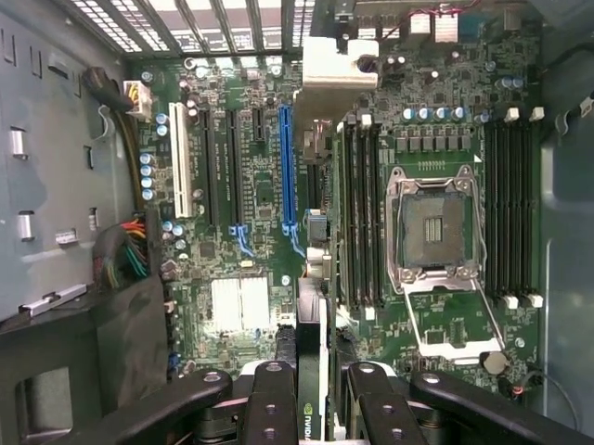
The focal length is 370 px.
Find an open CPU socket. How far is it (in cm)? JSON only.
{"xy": [432, 227], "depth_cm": 29.5}
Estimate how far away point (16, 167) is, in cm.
16.5
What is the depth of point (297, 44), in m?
0.267
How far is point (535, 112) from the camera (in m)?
0.274
